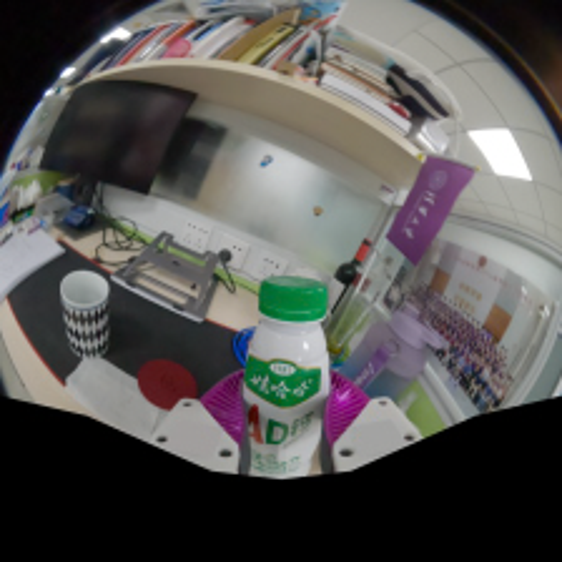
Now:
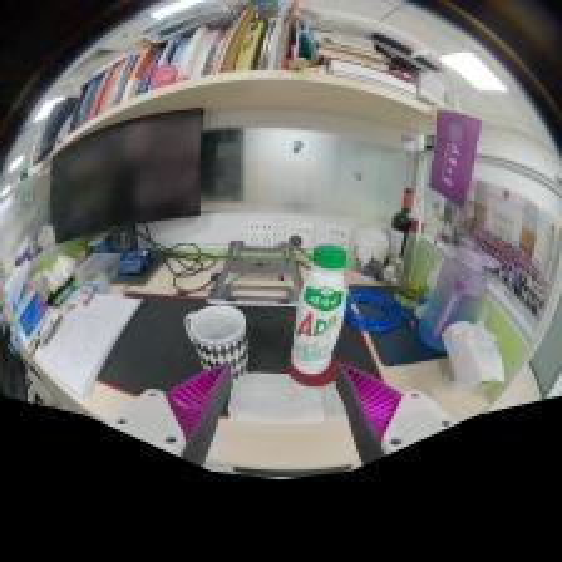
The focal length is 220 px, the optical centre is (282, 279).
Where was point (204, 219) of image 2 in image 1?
[151, 201]
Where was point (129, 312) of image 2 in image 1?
[49, 255]
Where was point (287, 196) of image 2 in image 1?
[235, 208]
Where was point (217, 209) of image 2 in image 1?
[166, 196]
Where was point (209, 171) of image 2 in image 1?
[176, 157]
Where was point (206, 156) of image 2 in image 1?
[180, 142]
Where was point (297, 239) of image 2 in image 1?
[227, 254]
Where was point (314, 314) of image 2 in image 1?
moved
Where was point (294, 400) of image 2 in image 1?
[127, 406]
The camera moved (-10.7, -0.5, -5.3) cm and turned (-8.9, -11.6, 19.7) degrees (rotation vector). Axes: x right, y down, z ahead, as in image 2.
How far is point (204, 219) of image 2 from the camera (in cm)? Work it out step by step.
In image 1: (151, 201)
Lens distortion: too large to triangulate
Depth by eye ≈ 64.3 cm
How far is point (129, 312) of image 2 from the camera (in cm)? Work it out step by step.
In image 1: (49, 255)
Lens distortion: too large to triangulate
Depth by eye ≈ 40.5 cm
